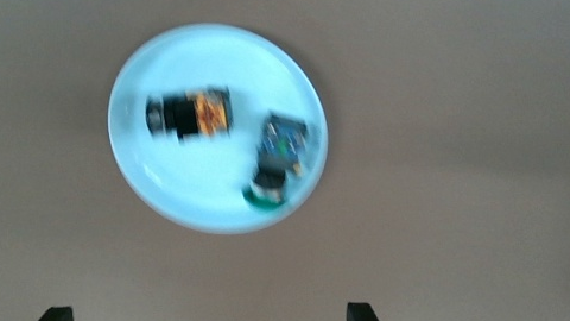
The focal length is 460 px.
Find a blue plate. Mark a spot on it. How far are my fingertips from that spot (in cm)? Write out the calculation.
Where the fingertips would meet: at (213, 313), depth ≈ 16.4 cm
Blue plate: at (192, 178), depth ≈ 42.1 cm
Forward = object depth - fingertip depth = 42.1 - 16.4 = 25.7 cm
Right of the fingertips ≈ -3.5 cm
Down from the fingertips ≈ -2.6 cm
Distance = √(forward² + right² + down²) = √(25.7² + (-3.5)² + (-2.6)²) = 26.1 cm
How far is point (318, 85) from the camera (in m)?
0.376
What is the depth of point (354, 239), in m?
0.429
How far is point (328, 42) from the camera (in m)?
0.362
